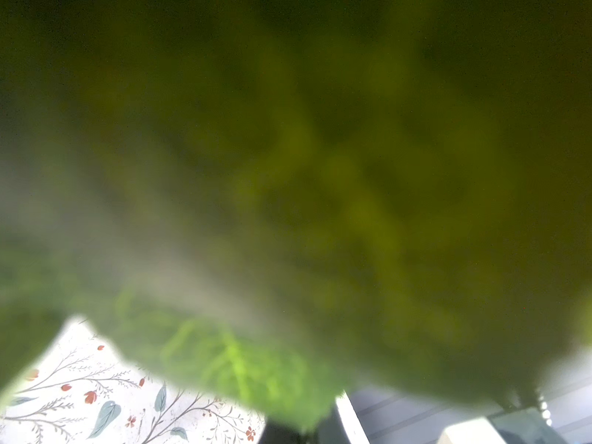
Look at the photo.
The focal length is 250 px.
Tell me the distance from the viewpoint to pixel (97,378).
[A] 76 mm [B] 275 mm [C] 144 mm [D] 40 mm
B
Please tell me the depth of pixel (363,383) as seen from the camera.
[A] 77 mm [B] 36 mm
A
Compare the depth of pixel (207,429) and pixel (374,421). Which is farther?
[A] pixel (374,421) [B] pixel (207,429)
A
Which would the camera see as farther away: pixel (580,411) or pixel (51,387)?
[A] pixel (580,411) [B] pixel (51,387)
A
